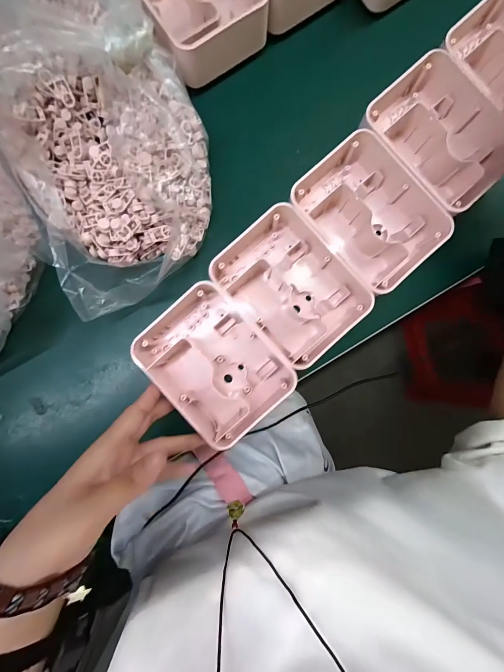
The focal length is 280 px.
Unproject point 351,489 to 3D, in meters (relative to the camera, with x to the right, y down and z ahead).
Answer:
(0.100, 0.155, 0.285)

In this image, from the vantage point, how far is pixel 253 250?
0.955ft

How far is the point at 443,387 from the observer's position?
838 mm

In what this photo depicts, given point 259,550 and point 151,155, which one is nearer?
point 259,550

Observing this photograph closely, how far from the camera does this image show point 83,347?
11.45 inches

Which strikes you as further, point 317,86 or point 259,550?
point 317,86

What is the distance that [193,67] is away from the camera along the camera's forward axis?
26.6 centimetres

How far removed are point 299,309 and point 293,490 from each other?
199 mm

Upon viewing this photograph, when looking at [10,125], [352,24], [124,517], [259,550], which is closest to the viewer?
[259,550]

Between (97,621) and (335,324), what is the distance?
30.1 centimetres

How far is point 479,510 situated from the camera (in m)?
0.21

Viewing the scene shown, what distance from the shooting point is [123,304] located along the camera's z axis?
0.27 meters

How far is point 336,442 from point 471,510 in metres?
0.66

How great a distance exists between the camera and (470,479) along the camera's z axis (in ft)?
0.80

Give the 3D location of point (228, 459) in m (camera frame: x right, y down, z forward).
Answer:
(-0.032, 0.170, 0.388)

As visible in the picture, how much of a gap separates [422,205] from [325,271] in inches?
4.11

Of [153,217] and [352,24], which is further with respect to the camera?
[352,24]

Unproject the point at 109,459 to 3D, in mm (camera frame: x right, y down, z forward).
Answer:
(-96, 83, 190)

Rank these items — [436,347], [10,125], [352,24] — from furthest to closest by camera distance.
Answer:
[436,347] → [352,24] → [10,125]

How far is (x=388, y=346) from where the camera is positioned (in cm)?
91.4

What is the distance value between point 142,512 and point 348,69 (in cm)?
61.2

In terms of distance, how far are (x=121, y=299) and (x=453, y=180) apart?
0.34m

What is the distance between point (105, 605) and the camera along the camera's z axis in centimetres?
20.3
